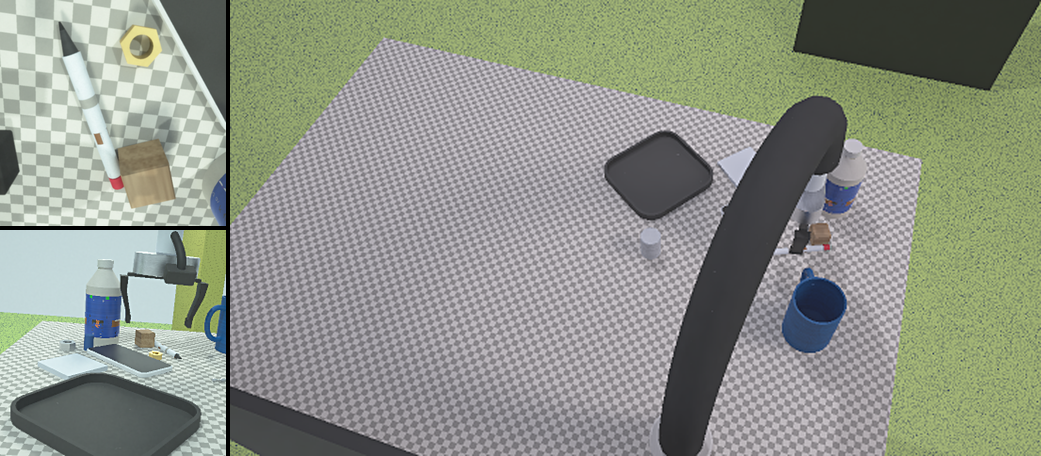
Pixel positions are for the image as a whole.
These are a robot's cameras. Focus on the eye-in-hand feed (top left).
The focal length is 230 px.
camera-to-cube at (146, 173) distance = 12.9 cm
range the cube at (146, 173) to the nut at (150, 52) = 6.8 cm
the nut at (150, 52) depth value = 12.1 cm
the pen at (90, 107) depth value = 13.0 cm
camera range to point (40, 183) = 16.5 cm
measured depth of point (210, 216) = 18.6 cm
